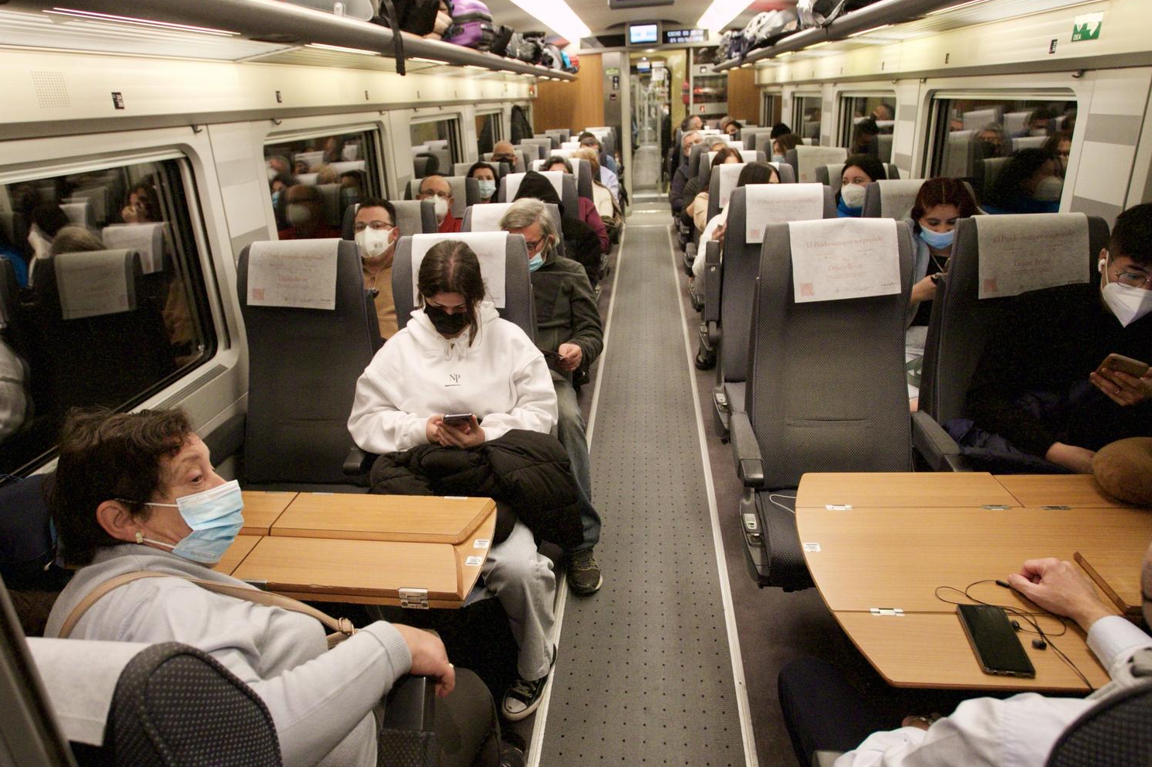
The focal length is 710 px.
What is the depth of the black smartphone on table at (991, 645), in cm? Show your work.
Edges: (958, 605), (1034, 676)
Real size ≈ 21.5 cm
Size in the image = √((1034 − 958)² + (676 − 605)²) = 104 px
Depth = focal length × real size / size in the image = 710 × 21.5 / 104 = 146.8 cm
